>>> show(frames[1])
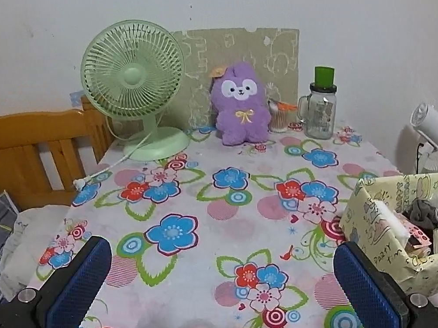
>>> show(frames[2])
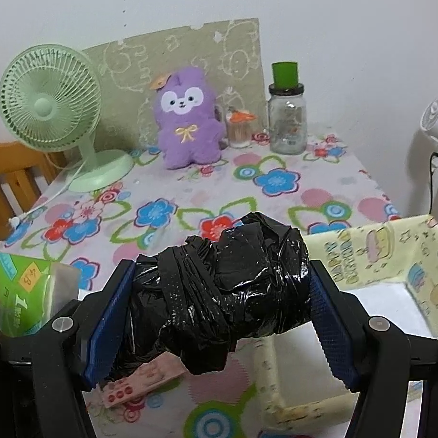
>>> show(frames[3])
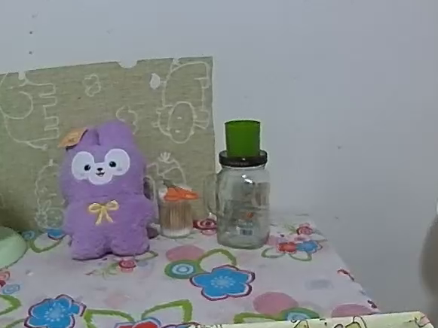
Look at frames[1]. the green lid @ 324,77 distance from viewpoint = 24.0 in.
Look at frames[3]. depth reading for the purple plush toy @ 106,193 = 26.9 in.
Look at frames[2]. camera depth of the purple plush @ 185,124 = 23.0 in.
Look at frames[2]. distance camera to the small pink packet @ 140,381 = 9.3 in.
